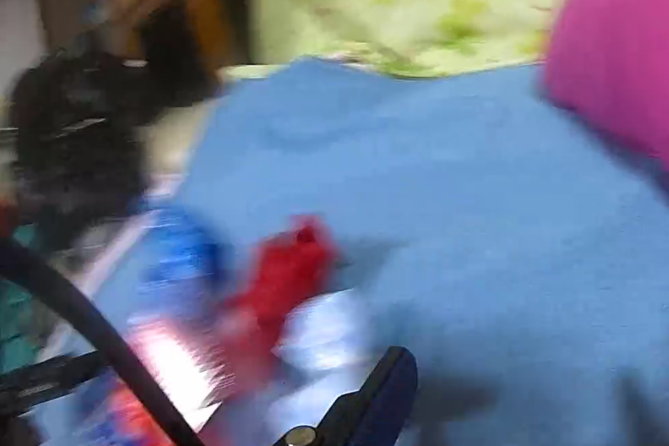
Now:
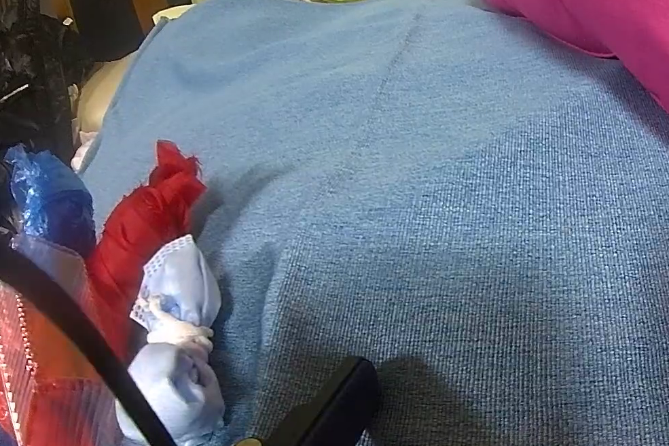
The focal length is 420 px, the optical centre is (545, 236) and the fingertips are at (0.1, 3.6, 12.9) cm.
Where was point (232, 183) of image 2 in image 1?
[347, 246]
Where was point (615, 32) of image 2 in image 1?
[657, 139]
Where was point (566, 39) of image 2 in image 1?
[619, 136]
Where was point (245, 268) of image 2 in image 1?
[386, 319]
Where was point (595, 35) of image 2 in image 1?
[642, 138]
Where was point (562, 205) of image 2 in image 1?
[617, 273]
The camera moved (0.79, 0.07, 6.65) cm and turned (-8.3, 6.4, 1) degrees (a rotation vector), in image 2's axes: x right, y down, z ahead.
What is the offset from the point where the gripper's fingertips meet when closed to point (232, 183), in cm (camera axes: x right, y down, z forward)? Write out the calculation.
Match in image 1: (347, 246)
Lens distortion: too large to triangulate
Estimated depth ≈ 18.4 cm
Right of the camera ≈ -17.5 cm
Down from the camera ≈ -3.0 cm
Offset = (right, down, depth) − fingertips = (-17.5, -3.0, 18.4) − (0.1, 3.6, 12.9) = (-17.6, -6.6, 5.5) cm
If I closed now, would that point be between the fingertips? no
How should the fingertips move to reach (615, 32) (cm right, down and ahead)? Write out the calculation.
Match in image 1: (657, 139)
Lens distortion: too large to triangulate
Estimated depth ≈ 18.2 cm
Right of the camera ≈ 3.3 cm
Down from the camera ≈ -9.8 cm
Offset = (right, down, depth) − fingertips = (3.3, -9.8, 18.2) − (0.1, 3.6, 12.9) = (3.2, -13.4, 5.3) cm
If I closed now, would that point be between the fingertips? no
